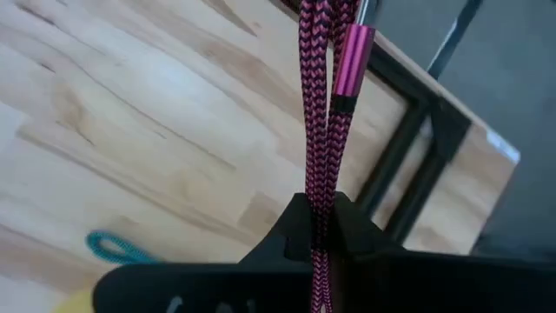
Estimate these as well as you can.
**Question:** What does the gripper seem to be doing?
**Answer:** It seems to be holding or handling a braided cord above a wooden surface.

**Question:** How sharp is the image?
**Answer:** The image is fairly soft, and the background looks blurry.

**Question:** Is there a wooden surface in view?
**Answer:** Yes, a light wooden surface with visible grain fills much of the view.

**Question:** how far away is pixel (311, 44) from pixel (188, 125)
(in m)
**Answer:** 0.238 m

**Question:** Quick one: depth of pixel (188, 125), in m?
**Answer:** 0.292 m

